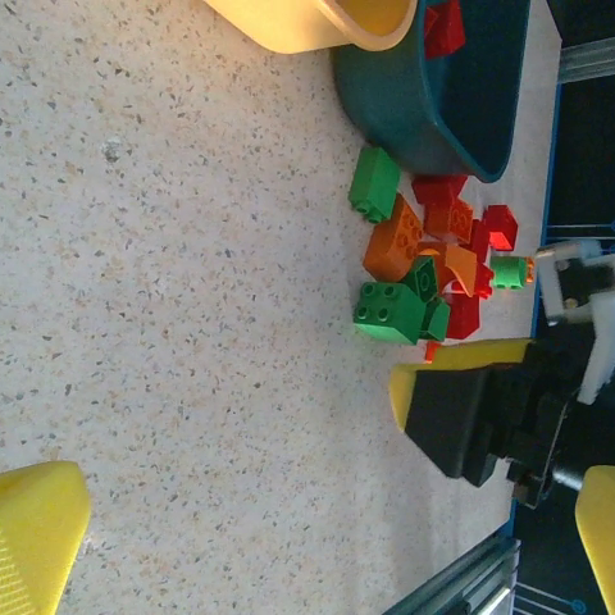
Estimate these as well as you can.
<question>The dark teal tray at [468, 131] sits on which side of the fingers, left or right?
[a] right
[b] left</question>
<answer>a</answer>
